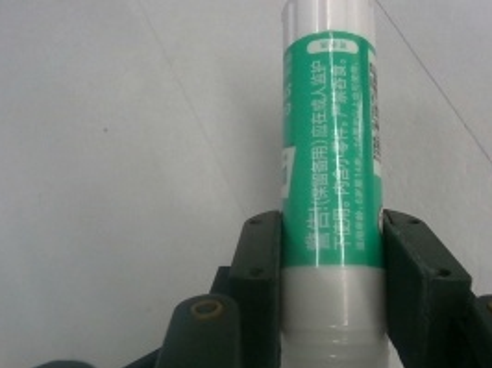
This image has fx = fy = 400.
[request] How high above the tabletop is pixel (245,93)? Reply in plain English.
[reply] Its height is 0 cm.
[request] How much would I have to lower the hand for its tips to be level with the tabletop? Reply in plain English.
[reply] I'd estimate 3 cm.
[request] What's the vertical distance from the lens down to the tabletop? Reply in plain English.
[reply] The camera is at 14 cm.
